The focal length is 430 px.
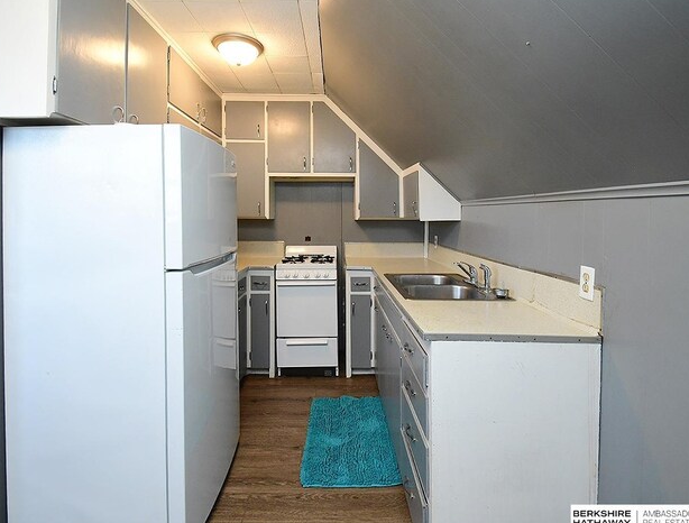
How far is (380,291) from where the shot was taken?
3.04 metres

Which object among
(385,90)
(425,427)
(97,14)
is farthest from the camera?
(385,90)

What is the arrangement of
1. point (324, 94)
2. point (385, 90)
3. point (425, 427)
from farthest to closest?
point (324, 94) > point (385, 90) > point (425, 427)

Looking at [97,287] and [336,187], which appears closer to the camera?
[97,287]

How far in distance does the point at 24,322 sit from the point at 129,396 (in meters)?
0.47

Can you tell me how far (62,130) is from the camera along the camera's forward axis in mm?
1547

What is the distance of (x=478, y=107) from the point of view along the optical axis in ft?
5.65

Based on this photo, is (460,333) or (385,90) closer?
(460,333)

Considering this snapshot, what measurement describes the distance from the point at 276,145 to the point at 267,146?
0.08m

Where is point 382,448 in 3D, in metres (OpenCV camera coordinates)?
(0.22, 1.07, 2.48)

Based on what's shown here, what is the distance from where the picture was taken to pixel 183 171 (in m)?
1.60

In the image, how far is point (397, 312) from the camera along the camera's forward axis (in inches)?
87.0

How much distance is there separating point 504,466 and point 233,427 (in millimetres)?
1464

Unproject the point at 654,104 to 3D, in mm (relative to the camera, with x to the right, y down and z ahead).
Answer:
(686, -346, 966)

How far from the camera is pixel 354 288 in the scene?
3735 millimetres

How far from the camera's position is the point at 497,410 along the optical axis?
4.79 ft

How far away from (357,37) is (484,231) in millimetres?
1335

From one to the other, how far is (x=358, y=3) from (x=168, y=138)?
1.06 metres

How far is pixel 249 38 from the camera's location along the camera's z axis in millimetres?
2707

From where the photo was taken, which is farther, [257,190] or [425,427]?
[257,190]

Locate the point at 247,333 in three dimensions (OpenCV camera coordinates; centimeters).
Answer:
(-83, 62, 371)

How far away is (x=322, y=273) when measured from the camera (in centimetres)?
367

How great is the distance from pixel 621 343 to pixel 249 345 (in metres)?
2.93
